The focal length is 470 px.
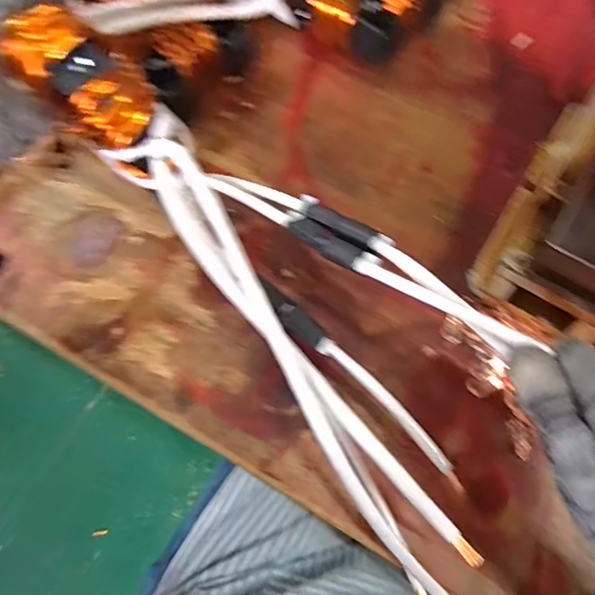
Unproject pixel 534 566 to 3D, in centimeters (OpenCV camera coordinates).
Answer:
(15.8, 17.9, 29.2)

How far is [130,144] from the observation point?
333 mm

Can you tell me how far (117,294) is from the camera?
407 mm

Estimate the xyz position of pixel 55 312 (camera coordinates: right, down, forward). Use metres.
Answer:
(-0.189, 0.013, 0.406)

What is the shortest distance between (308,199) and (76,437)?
100.4 centimetres

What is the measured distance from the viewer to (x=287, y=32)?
0.458 meters

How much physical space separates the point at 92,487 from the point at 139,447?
4.79 inches

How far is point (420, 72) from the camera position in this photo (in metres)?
0.453

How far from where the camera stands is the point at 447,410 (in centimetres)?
34.0

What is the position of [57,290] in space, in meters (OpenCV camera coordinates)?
(-0.190, -0.005, 0.412)

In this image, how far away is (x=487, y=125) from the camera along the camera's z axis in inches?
16.70

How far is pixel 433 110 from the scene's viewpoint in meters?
0.439

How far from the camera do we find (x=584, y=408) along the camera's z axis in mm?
195

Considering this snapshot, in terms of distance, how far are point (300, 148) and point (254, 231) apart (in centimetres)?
9.1

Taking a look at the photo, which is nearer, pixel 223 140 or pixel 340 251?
pixel 340 251

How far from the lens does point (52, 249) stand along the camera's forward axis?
42.9 cm

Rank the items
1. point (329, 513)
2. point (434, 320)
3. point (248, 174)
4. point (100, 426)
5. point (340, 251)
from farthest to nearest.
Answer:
point (100, 426) > point (248, 174) > point (434, 320) > point (329, 513) > point (340, 251)

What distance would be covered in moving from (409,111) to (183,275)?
25.5cm

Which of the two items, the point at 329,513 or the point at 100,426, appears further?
the point at 100,426

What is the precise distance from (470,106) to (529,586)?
39.9 centimetres

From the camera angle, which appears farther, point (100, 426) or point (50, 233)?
point (100, 426)

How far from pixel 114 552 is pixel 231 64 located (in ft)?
3.257

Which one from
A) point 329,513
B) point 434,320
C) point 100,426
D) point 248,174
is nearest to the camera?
point 329,513
